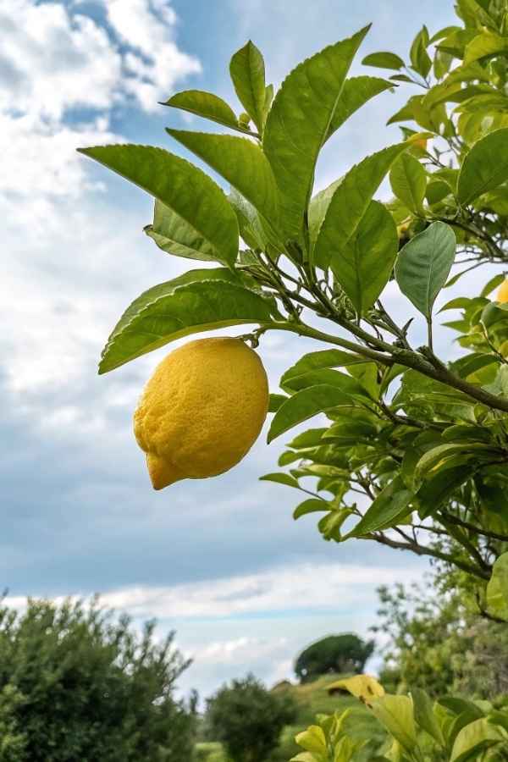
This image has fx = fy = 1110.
Can you measure the point at 369,246 to the green leaf at 304,127?
approx. 0.093 metres

How far is the point at 279,207 located from the point at 289,100?
approx. 0.063 metres

Where along the depth axis is the green leaf at 304,127, counting from the camera?
approx. 0.653 metres

I'd like the distance from the camera to the point at 369,246.
approx. 0.704 metres

